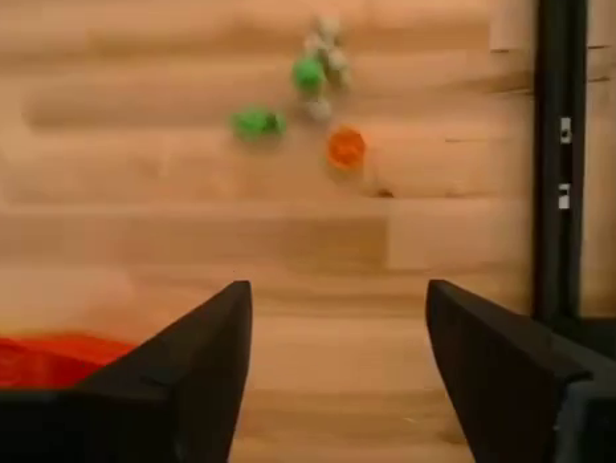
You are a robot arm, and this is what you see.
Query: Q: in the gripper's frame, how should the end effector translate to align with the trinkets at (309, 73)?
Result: That's 0.009m to the left and 0.049m up.
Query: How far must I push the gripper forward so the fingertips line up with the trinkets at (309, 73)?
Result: 0.182m from the fingertips.
